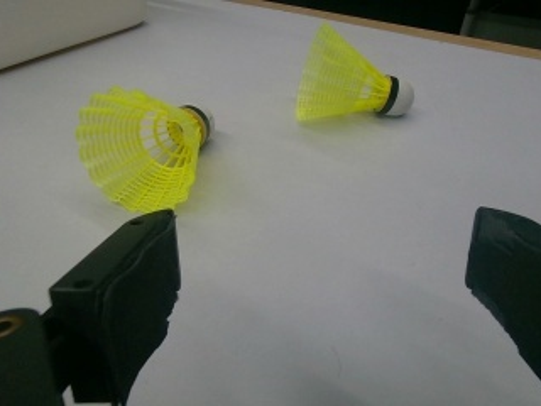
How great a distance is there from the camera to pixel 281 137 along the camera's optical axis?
249 millimetres

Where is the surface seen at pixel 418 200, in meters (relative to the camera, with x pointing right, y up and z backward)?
(0.082, 0.001, -0.198)

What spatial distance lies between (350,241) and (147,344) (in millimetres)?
121

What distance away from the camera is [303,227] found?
18.6 centimetres

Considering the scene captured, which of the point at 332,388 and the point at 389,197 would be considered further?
the point at 389,197

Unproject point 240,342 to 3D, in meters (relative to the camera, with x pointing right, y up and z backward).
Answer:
(-0.011, -0.053, -0.142)

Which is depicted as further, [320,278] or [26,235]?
[26,235]

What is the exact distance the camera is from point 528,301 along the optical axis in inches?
2.92

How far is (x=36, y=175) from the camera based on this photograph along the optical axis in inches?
8.84

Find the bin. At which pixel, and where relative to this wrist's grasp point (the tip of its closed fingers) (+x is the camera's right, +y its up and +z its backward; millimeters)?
(17, 32), offset (-235, 155, -220)

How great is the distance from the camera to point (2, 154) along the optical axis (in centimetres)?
24.2

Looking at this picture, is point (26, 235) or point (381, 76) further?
point (381, 76)

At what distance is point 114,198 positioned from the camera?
19.8 cm

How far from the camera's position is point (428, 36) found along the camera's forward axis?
16.56 inches

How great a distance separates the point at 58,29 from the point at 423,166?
0.353 meters

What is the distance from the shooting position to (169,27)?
1.397 feet

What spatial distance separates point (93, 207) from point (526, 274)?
0.196 meters

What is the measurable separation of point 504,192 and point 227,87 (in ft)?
0.718
